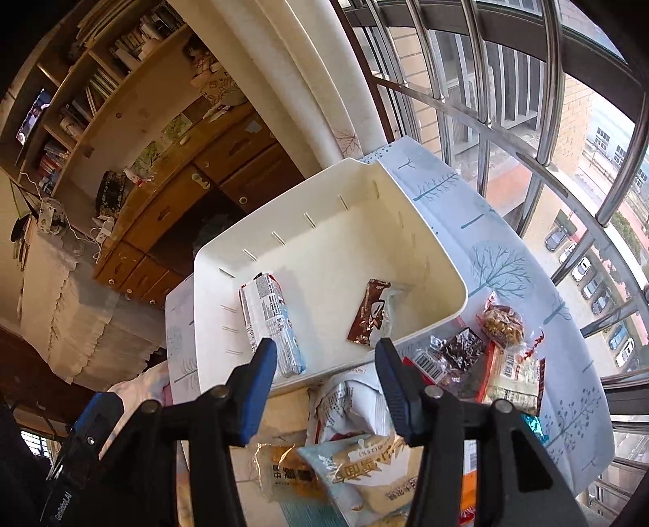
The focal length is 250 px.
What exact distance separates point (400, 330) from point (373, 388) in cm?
8.8

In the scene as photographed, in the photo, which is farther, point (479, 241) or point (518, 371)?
point (479, 241)

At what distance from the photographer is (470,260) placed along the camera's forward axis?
10.97 inches

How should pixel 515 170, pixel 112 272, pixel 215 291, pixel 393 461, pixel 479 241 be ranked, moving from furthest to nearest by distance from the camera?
pixel 515 170, pixel 112 272, pixel 215 291, pixel 479 241, pixel 393 461

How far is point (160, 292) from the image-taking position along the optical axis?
3.890ft

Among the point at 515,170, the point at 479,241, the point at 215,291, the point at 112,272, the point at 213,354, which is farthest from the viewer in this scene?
the point at 515,170

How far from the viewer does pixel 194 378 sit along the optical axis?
39.2 centimetres

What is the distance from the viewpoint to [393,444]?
0.638ft

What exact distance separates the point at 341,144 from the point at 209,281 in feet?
1.082

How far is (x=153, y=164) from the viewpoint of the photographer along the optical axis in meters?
0.998

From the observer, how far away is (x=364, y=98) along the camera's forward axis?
32.2cm

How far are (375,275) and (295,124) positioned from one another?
0.301m

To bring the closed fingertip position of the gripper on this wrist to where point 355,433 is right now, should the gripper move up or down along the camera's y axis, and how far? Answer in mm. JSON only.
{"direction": "down", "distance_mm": 121}

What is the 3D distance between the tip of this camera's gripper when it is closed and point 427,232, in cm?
17.0

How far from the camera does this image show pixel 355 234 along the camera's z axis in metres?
0.368

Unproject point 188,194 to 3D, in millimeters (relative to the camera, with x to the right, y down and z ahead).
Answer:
(-547, -338, 845)

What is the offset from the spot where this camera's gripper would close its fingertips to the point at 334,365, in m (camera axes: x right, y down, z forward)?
(0.011, 0.071, 0.169)

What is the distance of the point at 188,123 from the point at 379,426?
1.506 meters

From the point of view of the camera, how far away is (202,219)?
1.363 metres

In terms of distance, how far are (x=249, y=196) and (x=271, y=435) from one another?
92.6cm

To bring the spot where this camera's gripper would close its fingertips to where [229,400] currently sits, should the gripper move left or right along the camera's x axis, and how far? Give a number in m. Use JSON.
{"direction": "left", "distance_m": 0.033}

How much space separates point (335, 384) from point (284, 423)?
0.114 meters

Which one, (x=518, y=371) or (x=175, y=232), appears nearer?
(x=518, y=371)

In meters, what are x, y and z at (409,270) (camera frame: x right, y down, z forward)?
(0.108, -0.011, 0.309)

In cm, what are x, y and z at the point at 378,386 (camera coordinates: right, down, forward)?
(5.0, 10.1, 21.6)

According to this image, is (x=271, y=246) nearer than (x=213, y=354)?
No

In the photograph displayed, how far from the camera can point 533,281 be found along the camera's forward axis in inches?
9.09
